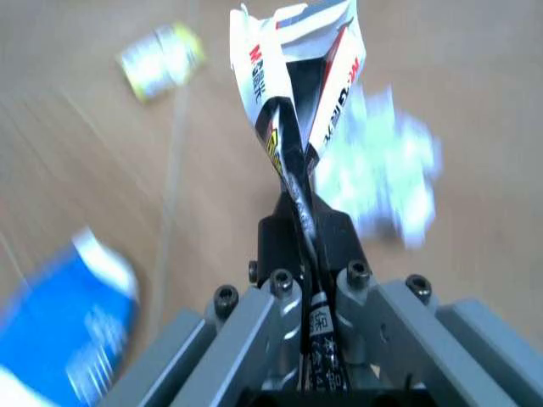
Distance of point (160, 203) from the lens, in centimetres? 34.1 cm.
Compute the depth of point (498, 92) in camera coordinates. (Unit: centimetres) 40.2 cm.
Estimate how far point (160, 203) lies from point (222, 143) in the physical scene. (Unit: centimetres) 10.2 cm.
how far point (69, 347) from point (267, 167)
(Unit: centimetres) 24.6 cm.
If you measured straight from point (411, 48) to point (498, 92) with a ruler, what would you get, in centimetres? 13.4 cm.
Check if point (372, 221) is closer to camera than point (222, 143). Yes or no? Yes.
